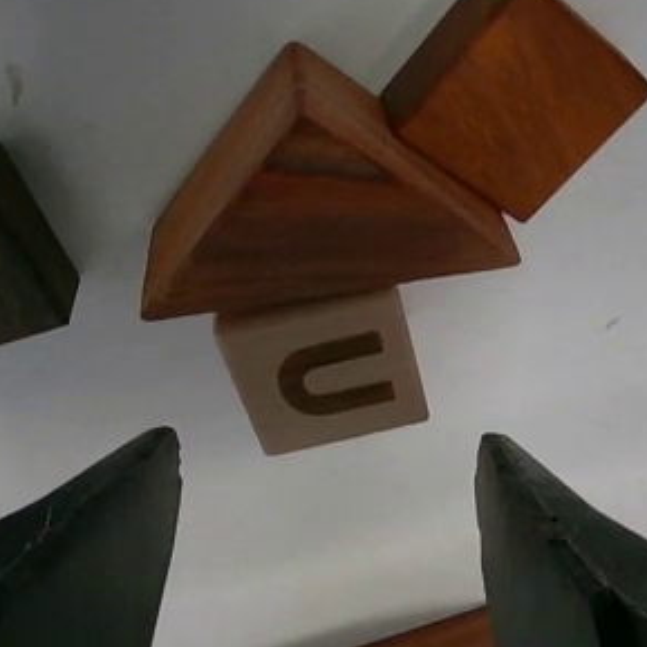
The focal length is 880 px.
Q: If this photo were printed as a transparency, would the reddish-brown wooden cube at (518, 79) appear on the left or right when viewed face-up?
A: right
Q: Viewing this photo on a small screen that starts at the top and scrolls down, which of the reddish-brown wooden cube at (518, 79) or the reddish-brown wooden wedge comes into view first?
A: the reddish-brown wooden cube
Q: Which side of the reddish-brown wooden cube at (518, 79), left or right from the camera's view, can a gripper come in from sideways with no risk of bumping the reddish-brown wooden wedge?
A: right
